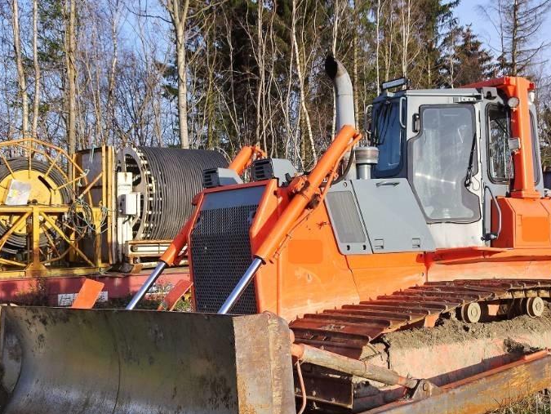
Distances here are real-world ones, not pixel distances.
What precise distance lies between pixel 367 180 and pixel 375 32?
22182 millimetres

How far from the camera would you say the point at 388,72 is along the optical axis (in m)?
25.1

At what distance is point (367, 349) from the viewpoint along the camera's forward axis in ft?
16.3

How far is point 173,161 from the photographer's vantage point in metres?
14.3

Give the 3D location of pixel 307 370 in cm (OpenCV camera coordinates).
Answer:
(22, 111, 486)

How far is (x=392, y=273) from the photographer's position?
5.62 m

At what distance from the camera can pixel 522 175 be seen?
20.5 ft

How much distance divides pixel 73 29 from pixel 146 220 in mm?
13465

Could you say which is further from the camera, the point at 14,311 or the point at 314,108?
the point at 314,108

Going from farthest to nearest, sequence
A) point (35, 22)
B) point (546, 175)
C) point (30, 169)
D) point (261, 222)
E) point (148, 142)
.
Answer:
1. point (148, 142)
2. point (35, 22)
3. point (30, 169)
4. point (546, 175)
5. point (261, 222)

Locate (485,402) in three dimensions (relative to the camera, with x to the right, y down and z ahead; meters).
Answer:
(1.51, 1.41, 5.07)

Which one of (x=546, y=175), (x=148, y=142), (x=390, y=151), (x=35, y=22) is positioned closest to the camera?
(x=390, y=151)

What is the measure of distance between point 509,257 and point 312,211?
87.3 inches

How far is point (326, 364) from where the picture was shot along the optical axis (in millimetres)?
4118

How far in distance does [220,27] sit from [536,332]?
70.1 feet

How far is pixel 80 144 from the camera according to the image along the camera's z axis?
2801 centimetres

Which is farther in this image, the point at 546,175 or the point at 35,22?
the point at 35,22

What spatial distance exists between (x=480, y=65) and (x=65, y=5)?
18.2 metres

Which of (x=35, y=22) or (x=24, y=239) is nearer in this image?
(x=24, y=239)

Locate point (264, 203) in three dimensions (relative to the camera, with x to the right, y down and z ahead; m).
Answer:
(-0.07, -0.02, 5.12)

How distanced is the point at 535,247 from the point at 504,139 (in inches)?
39.3

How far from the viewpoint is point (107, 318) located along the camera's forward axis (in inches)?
187

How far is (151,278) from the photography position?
19.0 feet
